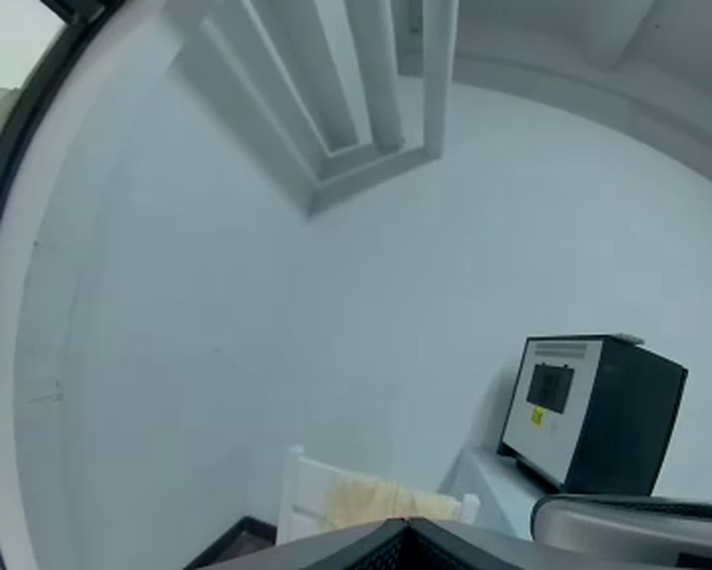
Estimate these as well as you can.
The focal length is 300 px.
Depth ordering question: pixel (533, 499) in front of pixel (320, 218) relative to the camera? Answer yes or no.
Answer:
Yes.
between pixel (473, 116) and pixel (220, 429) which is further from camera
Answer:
Pixel (473, 116) is deeper.
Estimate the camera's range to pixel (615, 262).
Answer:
3.7 ft.
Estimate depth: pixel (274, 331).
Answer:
Pixel (274, 331) sits about 4.4 ft away.
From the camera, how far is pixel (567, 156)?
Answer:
4.3 ft, roughly.
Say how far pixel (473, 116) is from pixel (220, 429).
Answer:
Roughly 6.1 ft.
